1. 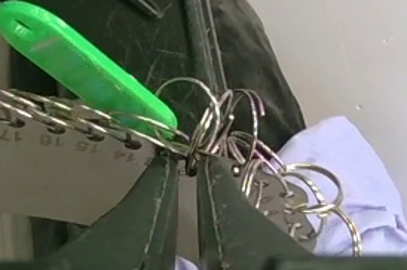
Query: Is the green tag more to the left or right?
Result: left
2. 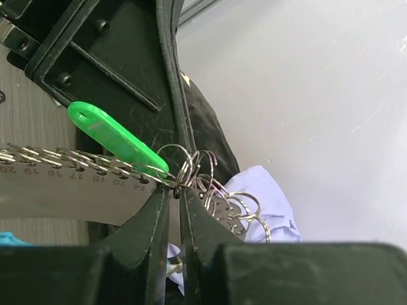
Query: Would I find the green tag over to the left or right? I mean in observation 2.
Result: left
